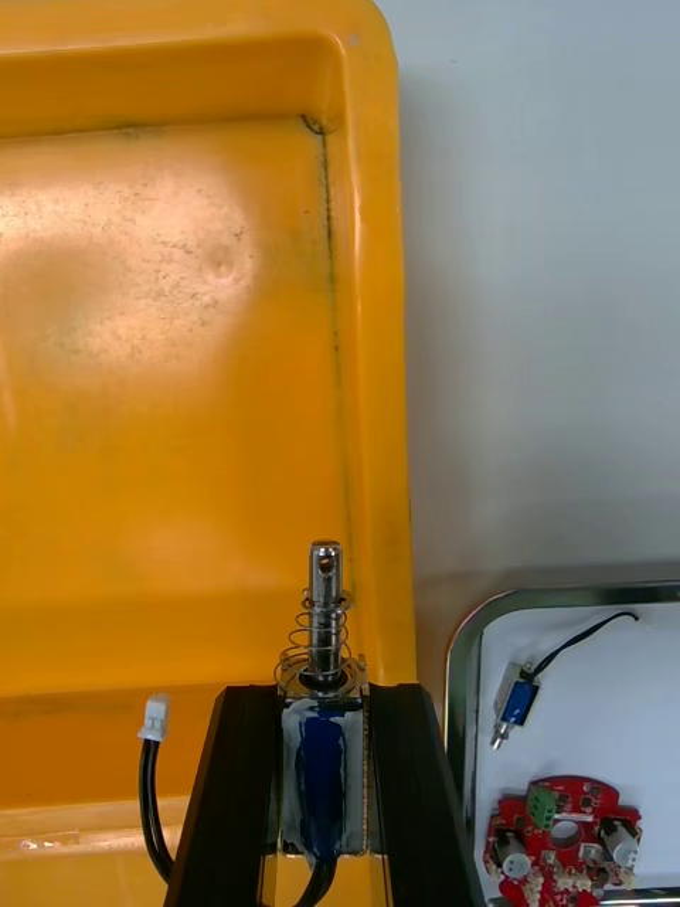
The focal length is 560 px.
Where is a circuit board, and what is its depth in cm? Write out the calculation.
Position in the image: (558, 842)
Opposite edges: (486, 841), (638, 841)
Size in the image = 638 - 486 = 152 px
Real size ≈ 8.4 cm
Depth = focal length · real size / size in the image = 560 · 8.4 / 152 = 30.9 cm
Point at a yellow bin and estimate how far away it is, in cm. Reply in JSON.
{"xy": [201, 329], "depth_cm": 24.8}
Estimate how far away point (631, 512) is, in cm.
27.9
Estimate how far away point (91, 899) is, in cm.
33.8
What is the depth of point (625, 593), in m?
0.255
